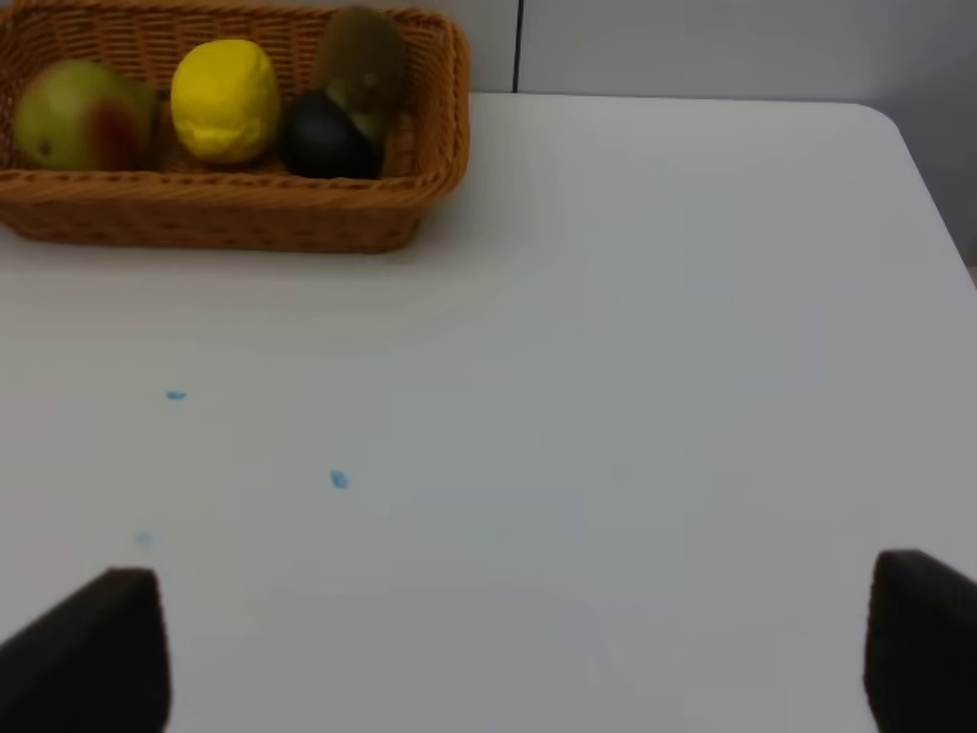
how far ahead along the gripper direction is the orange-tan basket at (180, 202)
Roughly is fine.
38 cm
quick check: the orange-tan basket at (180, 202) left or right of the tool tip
Left
